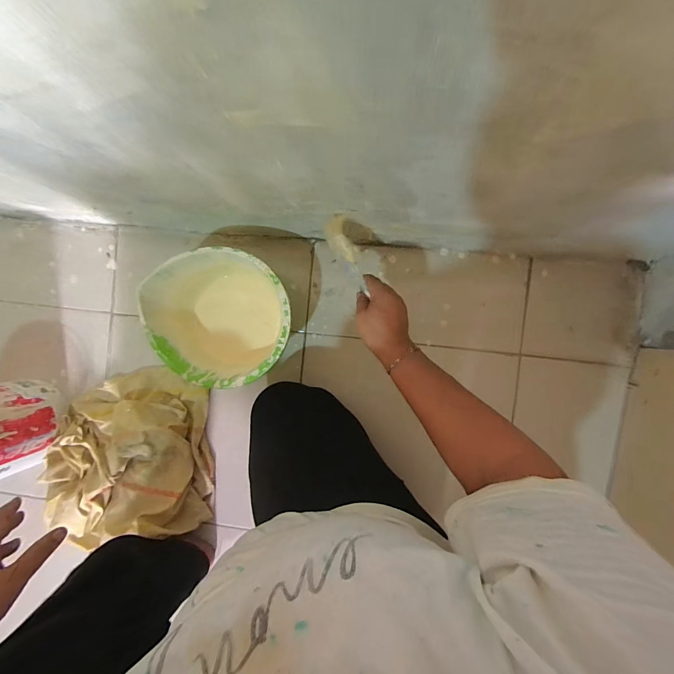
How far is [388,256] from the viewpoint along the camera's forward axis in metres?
0.661

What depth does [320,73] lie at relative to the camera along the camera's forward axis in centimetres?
23.7

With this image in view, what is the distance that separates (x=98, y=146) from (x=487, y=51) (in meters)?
0.396

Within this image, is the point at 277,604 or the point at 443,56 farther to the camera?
the point at 277,604

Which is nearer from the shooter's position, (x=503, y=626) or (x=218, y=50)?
(x=503, y=626)

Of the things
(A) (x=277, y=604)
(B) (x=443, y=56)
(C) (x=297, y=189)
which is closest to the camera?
(B) (x=443, y=56)

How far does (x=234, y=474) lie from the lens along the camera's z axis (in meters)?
0.727

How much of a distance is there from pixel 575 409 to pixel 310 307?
20.70 inches

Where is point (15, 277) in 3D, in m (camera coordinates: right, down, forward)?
(-0.703, -0.130, 0.749)

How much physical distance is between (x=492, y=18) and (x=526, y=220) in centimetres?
38.0

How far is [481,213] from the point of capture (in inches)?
19.12

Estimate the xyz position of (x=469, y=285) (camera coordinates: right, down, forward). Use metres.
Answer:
(0.247, -0.096, 0.641)

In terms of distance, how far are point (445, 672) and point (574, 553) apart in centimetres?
11.2

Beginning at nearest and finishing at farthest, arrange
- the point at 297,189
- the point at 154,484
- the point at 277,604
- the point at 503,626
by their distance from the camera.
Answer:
the point at 503,626, the point at 277,604, the point at 297,189, the point at 154,484

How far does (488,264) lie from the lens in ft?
2.104

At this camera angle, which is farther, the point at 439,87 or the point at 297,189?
the point at 297,189

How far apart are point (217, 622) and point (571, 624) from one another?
218 mm

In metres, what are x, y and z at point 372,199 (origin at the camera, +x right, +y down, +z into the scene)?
(0.048, -0.184, 0.461)

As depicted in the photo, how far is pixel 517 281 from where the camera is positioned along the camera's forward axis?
2.088 ft

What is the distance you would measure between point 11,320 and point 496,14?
994 millimetres

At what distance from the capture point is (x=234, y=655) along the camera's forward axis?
22.4 centimetres

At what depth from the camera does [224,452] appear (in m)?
0.708

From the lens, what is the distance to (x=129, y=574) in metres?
0.658
